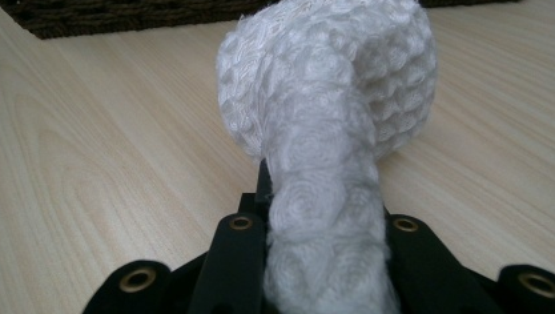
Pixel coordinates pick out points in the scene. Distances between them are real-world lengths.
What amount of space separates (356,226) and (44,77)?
240 mm

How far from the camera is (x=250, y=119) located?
101 mm

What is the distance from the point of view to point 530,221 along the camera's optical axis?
0.443 ft

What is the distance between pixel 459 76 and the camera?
0.18 m

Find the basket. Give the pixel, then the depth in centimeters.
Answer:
[131,13], 21.5 centimeters

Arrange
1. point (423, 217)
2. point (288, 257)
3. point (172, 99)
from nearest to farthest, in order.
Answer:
point (288, 257) < point (423, 217) < point (172, 99)

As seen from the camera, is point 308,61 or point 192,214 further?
point 192,214

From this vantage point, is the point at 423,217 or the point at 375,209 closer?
the point at 375,209

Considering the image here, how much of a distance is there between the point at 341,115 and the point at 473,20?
0.656 ft

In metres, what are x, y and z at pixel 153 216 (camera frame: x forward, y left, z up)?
(0.148, 0.063, -0.030)

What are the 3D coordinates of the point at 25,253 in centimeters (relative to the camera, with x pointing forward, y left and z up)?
(14.2, 12.4, -4.8)

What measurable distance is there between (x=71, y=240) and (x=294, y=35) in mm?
146

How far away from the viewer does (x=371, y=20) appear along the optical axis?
0.09 m

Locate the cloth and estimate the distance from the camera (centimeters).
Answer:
[342,83], 7.6 centimeters

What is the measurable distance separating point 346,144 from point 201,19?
0.20m

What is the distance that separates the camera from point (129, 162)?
164 millimetres

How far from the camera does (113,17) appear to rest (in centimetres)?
21.6

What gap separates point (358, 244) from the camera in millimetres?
61

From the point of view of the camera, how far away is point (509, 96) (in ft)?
0.56
